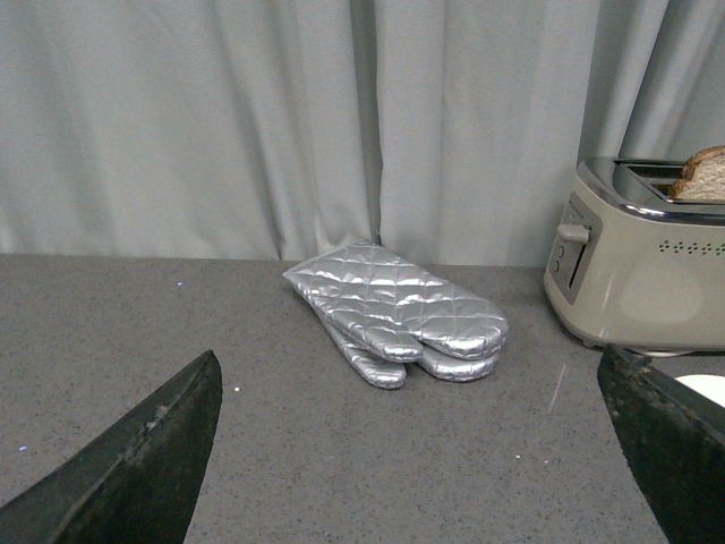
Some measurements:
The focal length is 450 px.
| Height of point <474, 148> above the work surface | 18.0 cm |
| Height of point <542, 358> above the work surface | 0.0 cm |
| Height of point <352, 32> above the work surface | 31.2 cm |
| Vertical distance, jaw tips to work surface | 28.2 cm |
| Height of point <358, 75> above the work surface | 26.5 cm |
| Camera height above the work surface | 35.2 cm |
